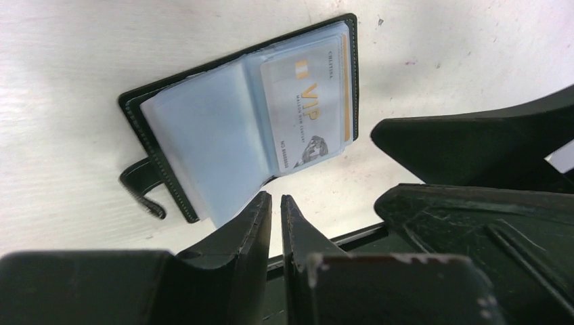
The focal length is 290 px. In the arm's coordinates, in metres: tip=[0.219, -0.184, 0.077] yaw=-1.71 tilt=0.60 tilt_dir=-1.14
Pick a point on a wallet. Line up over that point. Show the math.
Wallet: at (246, 118)
Where the gripper would land: (233, 149)
Offset right in the image ~ 0.013 m
Offset up in the image ~ 0.016 m
Image right, in the arm's axes = (cos(yaw), sin(yaw)) = (cos(-1.71), sin(-1.71)) = (-0.139, -0.990)
Image up, in the arm's axes = (-sin(yaw), cos(yaw)) = (0.990, -0.139)
Move = offset right * image right + offset up * image up = 0.013 * (-0.139, -0.990) + 0.016 * (0.990, -0.139) = (0.014, -0.015) m
Goal = tip + move = (0.219, -0.184) + (0.014, -0.015) = (0.233, -0.199) m
Distance to move = sqrt(0.014**2 + (-0.015)**2) = 0.021 m
Lined up before the move (within 0.02 m)? 0.021 >= 0.02, so no
